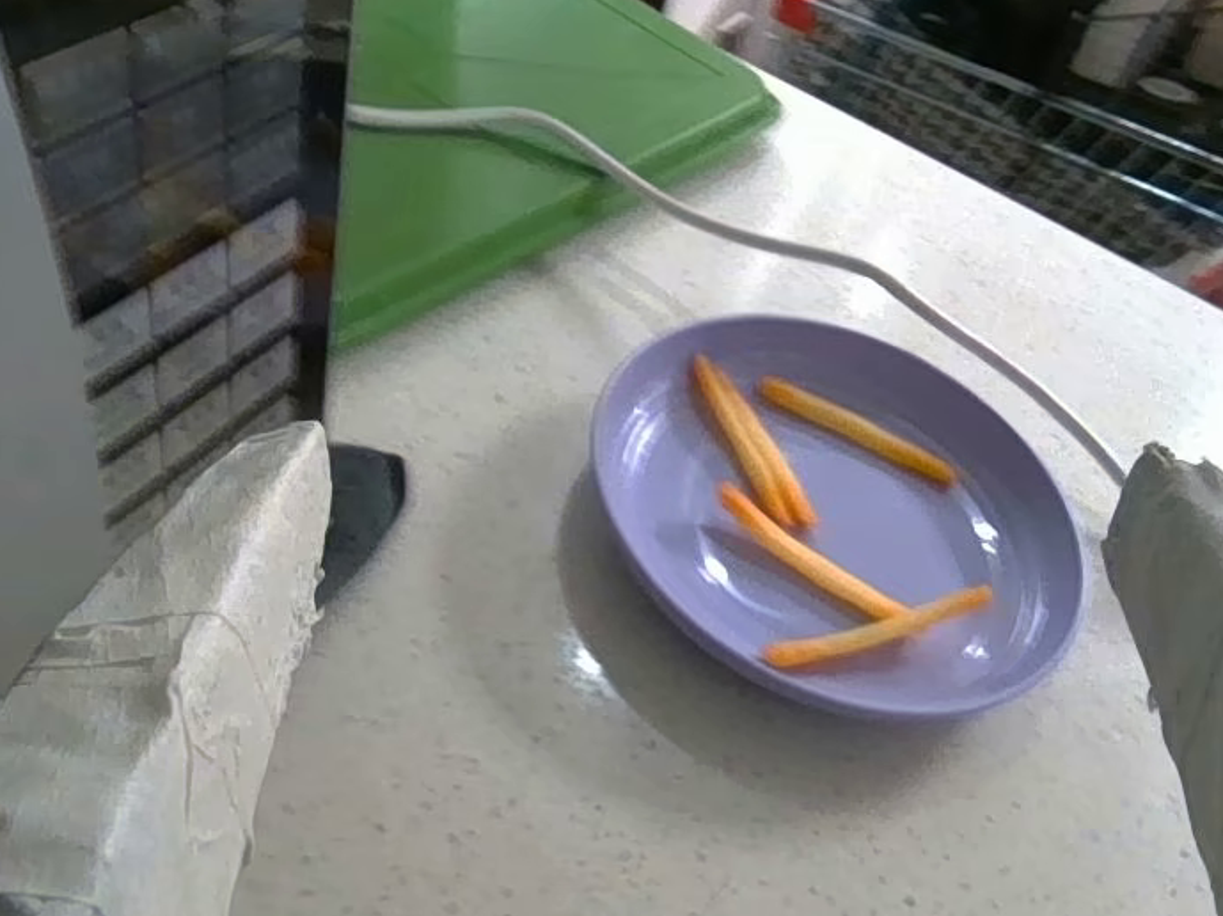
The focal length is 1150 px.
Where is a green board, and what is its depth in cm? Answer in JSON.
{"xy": [494, 27], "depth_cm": 62.5}
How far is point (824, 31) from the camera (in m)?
1.156
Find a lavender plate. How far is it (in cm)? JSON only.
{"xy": [920, 536], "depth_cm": 47.8}
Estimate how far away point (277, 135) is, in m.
0.233
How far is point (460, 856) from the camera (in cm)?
34.1
